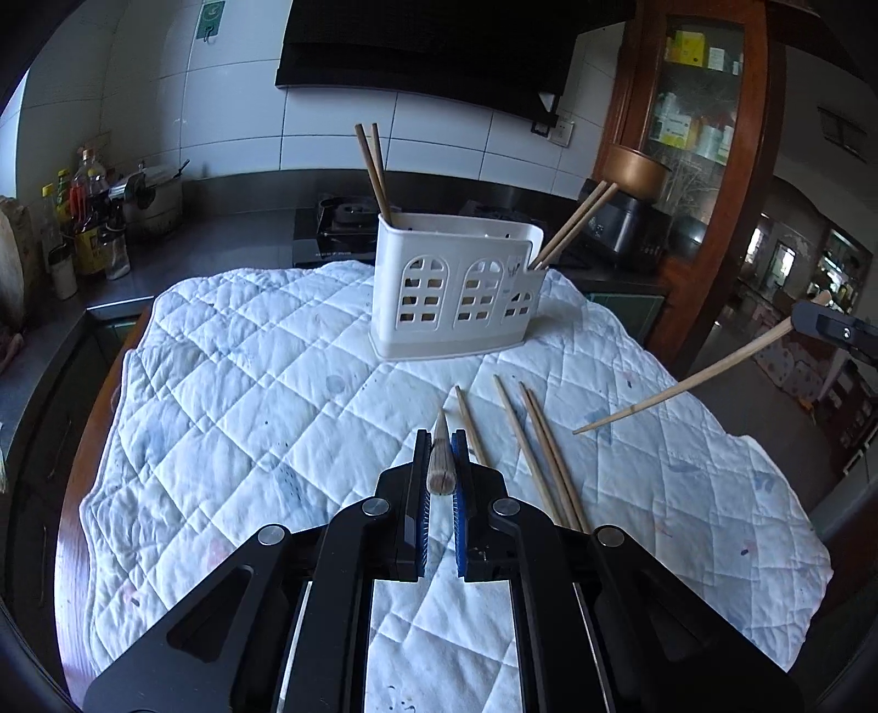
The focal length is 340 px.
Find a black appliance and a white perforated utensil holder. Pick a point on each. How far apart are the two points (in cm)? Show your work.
Black appliance: at (629, 231), depth ≈ 85.0 cm
White perforated utensil holder: at (455, 288), depth ≈ 33.0 cm
Difference in the image plane ≈ 62.1 cm
Depth difference = 85.0 − 33.0 = 52.0 cm
Straight-line distance = √(difference in the image plane² + depth difference²) = √(62.1² + 52.0²) = 81.0 cm
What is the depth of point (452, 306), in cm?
34.4
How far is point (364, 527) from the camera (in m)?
0.071
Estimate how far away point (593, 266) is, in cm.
88.2
